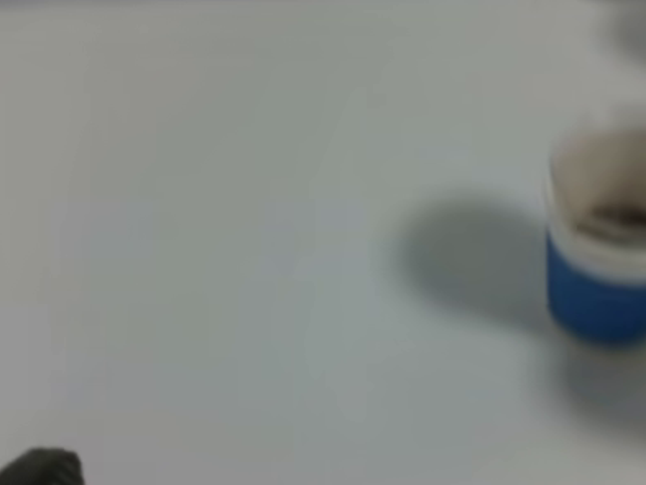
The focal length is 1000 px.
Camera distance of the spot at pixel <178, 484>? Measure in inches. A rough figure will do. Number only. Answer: 17
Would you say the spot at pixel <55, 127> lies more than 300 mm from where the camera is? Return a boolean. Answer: True
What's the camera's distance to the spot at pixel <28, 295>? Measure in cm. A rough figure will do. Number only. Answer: 53
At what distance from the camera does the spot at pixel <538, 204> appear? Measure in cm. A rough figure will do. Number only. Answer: 55
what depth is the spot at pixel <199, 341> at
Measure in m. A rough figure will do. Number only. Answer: 0.49
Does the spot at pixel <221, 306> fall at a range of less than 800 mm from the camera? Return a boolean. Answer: True
